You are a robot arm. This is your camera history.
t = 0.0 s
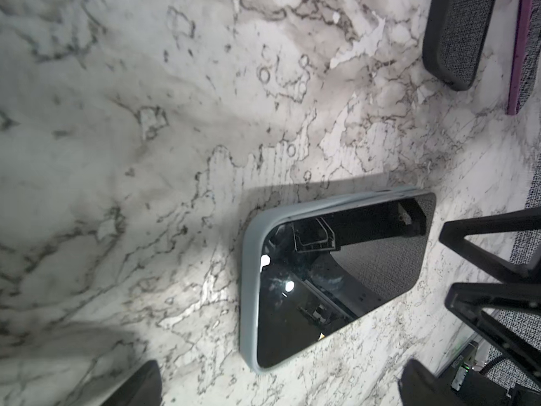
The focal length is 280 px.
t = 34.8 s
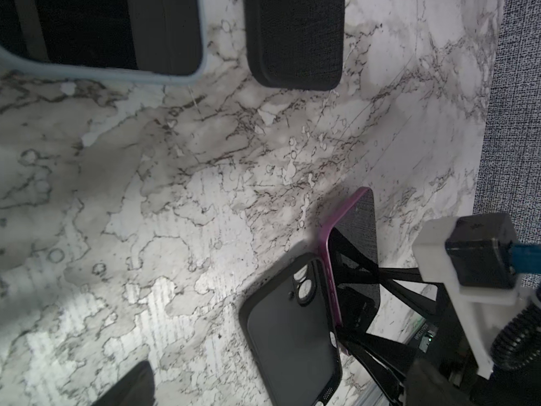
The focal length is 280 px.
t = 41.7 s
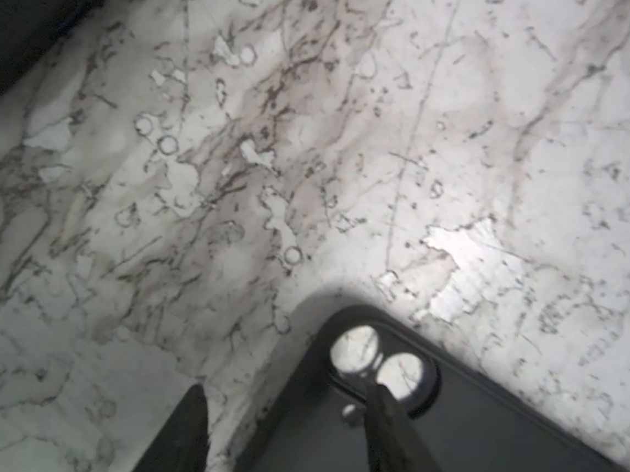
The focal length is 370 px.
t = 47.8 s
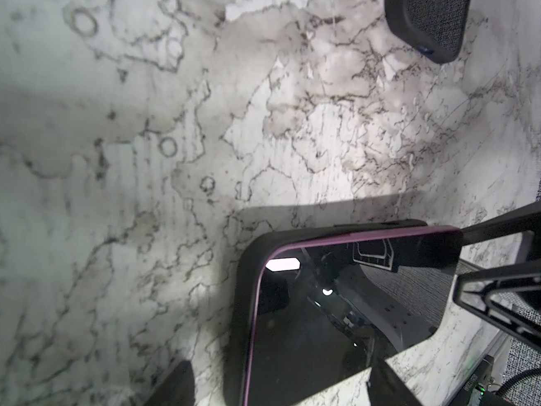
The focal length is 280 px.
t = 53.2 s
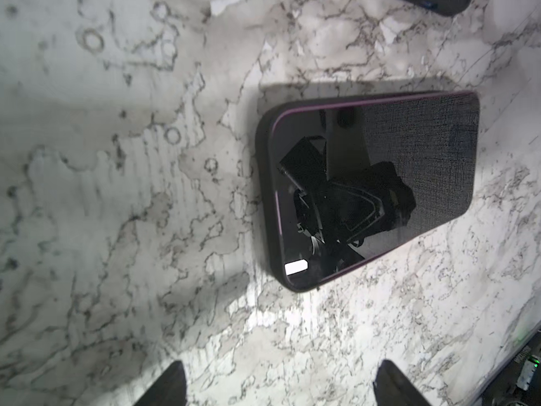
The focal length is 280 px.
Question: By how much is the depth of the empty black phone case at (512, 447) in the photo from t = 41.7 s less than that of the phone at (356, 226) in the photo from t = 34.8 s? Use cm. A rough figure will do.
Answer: 12 cm

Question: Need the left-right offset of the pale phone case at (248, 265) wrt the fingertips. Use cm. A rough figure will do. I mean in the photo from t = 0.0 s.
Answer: left 1 cm

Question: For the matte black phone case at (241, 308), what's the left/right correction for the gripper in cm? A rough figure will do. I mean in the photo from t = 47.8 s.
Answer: left 1 cm

